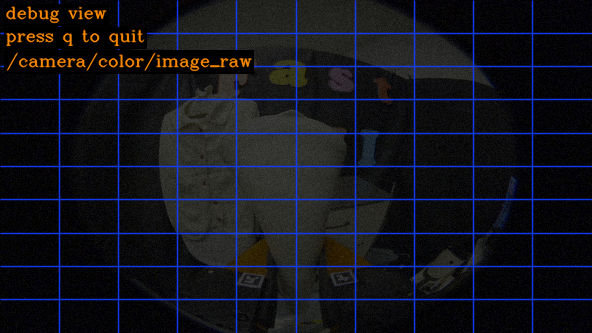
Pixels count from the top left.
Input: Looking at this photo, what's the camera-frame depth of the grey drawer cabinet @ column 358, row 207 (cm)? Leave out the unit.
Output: 45.1
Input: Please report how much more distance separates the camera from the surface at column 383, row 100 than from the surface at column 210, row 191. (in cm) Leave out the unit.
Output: 40.3
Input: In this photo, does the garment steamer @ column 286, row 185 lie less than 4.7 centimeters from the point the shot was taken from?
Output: no
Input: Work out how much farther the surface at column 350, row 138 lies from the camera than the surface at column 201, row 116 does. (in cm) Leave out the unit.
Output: 48.5
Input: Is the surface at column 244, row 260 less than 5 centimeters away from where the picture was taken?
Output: no
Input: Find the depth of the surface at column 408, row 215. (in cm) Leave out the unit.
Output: 88.5
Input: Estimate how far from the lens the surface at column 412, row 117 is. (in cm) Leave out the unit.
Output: 78.5
